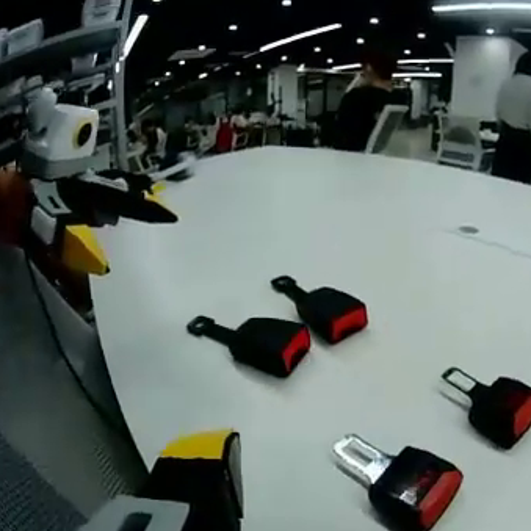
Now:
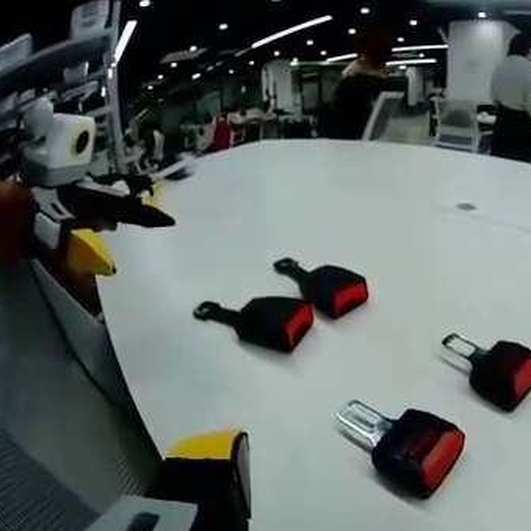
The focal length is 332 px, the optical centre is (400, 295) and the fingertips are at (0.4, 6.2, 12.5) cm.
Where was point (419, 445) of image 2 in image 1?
[416, 485]
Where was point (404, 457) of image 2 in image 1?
[402, 495]
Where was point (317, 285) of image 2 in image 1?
[315, 308]
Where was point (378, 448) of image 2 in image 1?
[375, 485]
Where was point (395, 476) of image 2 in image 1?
[391, 515]
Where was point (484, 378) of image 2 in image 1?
[483, 414]
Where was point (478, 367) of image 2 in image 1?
[478, 403]
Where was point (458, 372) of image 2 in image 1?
[457, 407]
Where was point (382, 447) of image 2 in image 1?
[380, 484]
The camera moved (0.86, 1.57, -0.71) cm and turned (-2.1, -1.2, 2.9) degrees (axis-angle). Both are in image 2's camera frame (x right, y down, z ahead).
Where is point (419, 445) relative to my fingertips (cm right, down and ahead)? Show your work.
In image 1: (416, 485)
Lens distortion: too large to triangulate
Estimated depth ~ 18.8 cm
Right of the camera ~ 1.1 cm
Down from the camera ~ 9.2 cm
Offset = (right, down, depth) - fingertips = (1.1, 9.2, 18.8) - (0.4, 6.2, 12.5) = (0.7, 3.0, 6.3) cm
Between the fingers? no
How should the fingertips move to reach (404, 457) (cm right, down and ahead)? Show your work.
In image 1: (402, 495)
Lens distortion: too large to triangulate
Estimated depth ~ 18.3 cm
Right of the camera ~ 0.2 cm
Down from the camera ~ 9.7 cm
Offset = (right, down, depth) - fingertips = (0.2, 9.7, 18.3) - (0.4, 6.2, 12.5) = (-0.2, 3.5, 5.8) cm
Between the fingers? no
